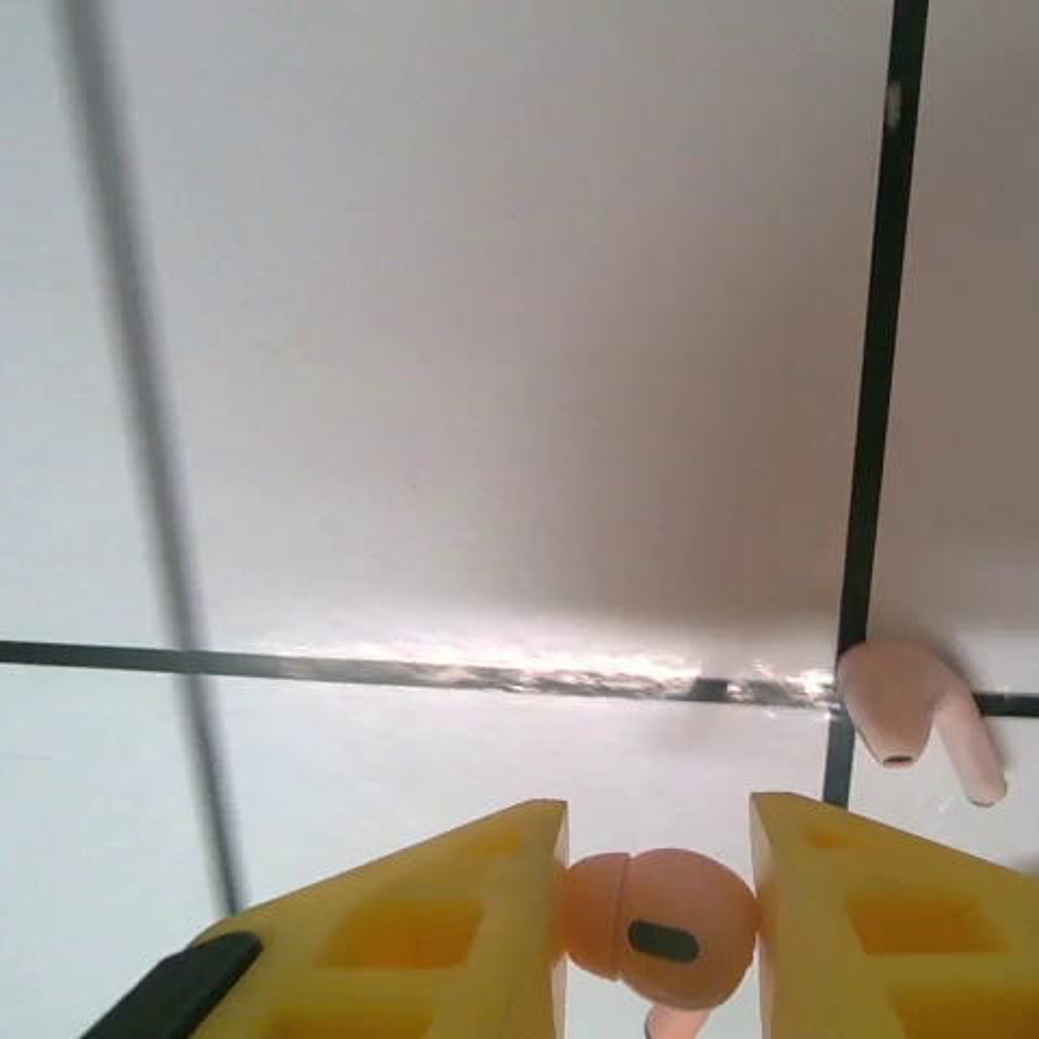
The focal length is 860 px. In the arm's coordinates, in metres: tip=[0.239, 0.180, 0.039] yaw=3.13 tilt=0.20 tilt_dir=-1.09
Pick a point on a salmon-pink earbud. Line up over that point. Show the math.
Salmon-pink earbud: at (663, 921)
Going straight down, the gripper lands at: (678, 697)
Offset right in the image ≈ 0.000 m
Offset up in the image ≈ -0.009 m
Image right, in the arm's axes = (cos(yaw), sin(yaw)) = (cos(3.13), sin(3.13)) = (-1.000, 0.012)
Image up, in the arm's axes = (-sin(yaw), cos(yaw)) = (-0.012, -1.000)
Move = offset right × image right + offset up × image up = 0.000 × (-1.000, 0.012) + (-0.009) × (-0.012, -1.000) = (0.000, 0.009) m
Goal = tip + move = (0.239, 0.180) + (0.000, 0.009) = (0.239, 0.189) m
Length of the move = √(0.000² + 0.009²) = 0.009 m
Already lined up (within 0.02 m)? 0.009 < 0.02, so yes
